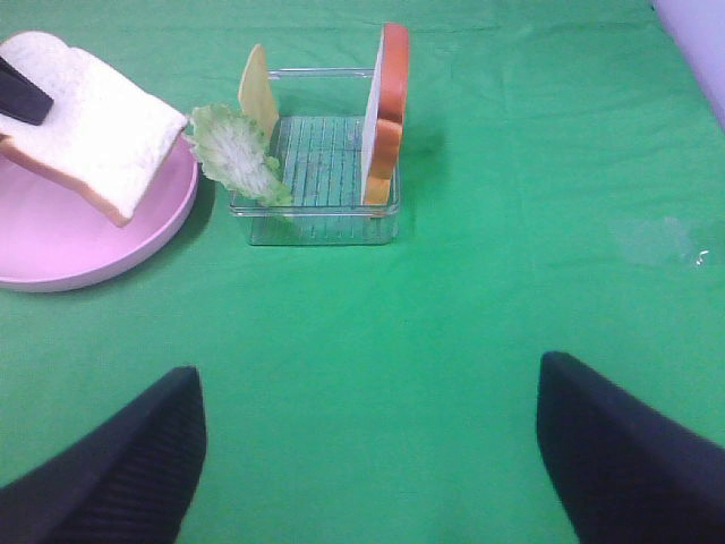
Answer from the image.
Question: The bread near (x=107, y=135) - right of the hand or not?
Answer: No

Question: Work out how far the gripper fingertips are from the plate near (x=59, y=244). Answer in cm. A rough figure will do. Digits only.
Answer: 42

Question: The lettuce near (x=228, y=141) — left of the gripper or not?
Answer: Yes

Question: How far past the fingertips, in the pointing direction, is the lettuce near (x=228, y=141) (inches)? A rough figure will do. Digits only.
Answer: 14

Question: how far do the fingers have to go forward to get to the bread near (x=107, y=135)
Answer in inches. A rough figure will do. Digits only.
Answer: 12

